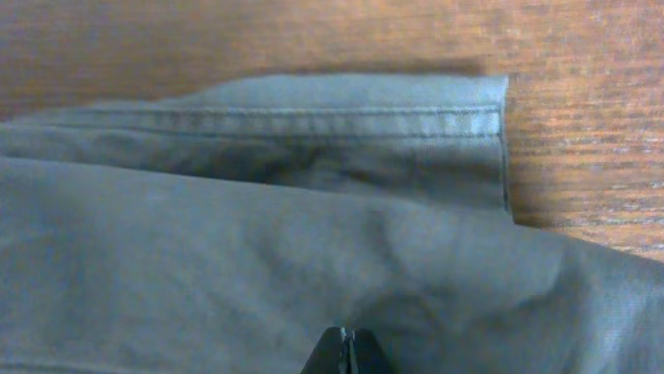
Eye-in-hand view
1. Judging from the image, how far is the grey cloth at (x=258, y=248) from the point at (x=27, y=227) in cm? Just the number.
8.6
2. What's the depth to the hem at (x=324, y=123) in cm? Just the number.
13.1
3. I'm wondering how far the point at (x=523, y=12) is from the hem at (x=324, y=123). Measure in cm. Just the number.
7.0
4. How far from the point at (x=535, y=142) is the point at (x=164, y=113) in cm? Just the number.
11.9
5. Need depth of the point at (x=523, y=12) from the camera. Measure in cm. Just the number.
13.0
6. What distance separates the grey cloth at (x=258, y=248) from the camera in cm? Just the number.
12.6
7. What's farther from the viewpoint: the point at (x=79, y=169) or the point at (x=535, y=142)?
point at (x=79, y=169)
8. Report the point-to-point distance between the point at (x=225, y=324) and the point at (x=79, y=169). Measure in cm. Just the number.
7.3
